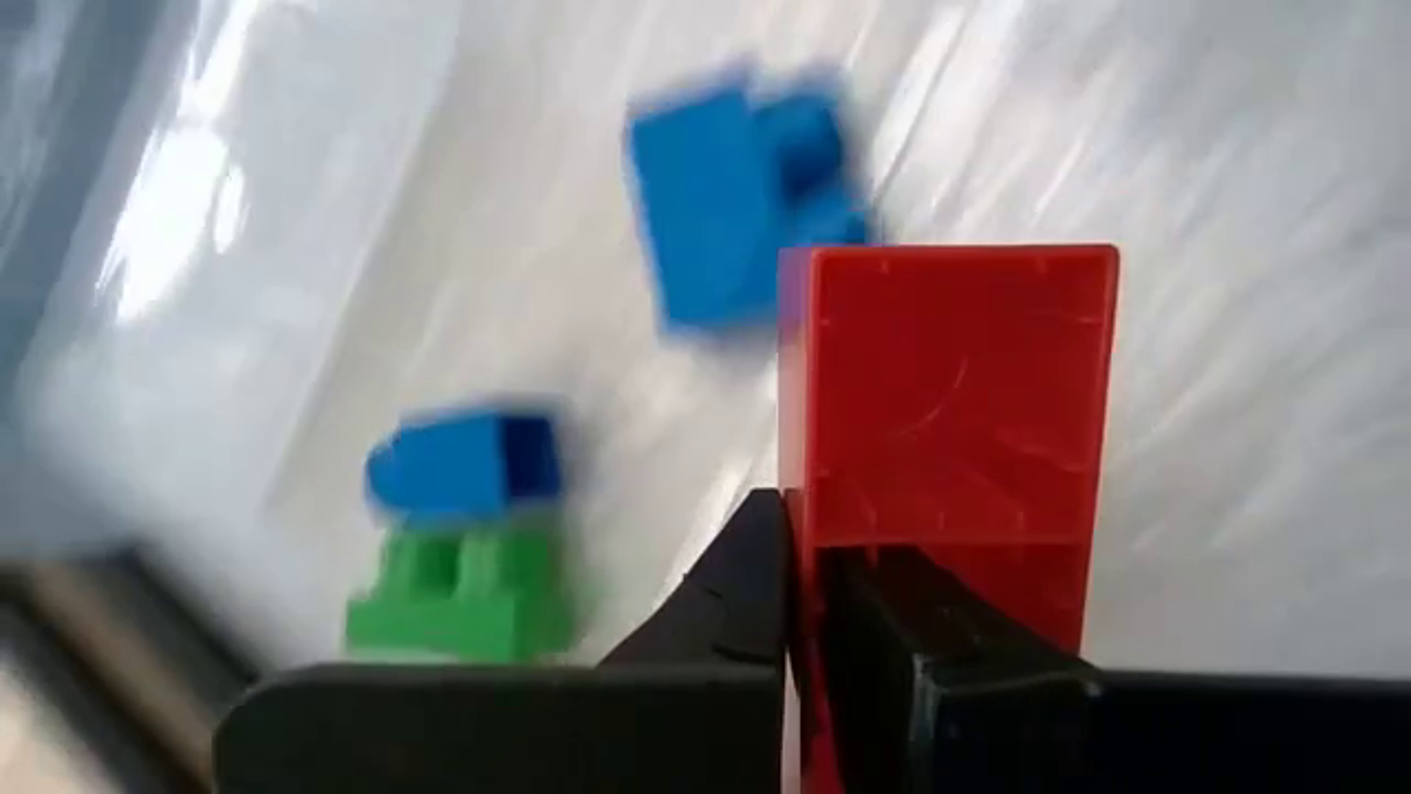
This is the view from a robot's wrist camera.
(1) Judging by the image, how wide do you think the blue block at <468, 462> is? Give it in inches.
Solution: around 1.2 in
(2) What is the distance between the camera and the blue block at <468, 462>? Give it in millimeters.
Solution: around 205 mm
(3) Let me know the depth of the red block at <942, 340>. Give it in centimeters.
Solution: around 7.9 cm
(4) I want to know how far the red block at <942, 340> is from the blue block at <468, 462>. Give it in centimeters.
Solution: around 16.0 cm
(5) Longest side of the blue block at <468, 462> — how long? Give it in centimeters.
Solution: around 5.7 cm
